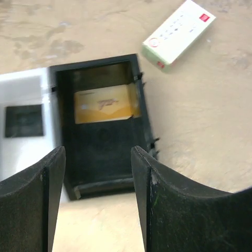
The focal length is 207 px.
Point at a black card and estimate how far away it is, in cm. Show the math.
Location: (23, 120)
Endpoints: (22, 105), (24, 136)
Size in the image = sqrt((24 - 22)**2 + (136 - 105)**2) = 31 px
Actual size ~ 5.2 cm
Distance from the camera = focal length * actual size / size in the image = 207 * 5.2 / 31 = 34.7 cm
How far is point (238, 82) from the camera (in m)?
0.333
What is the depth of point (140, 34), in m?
0.363
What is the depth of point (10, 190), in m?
0.071
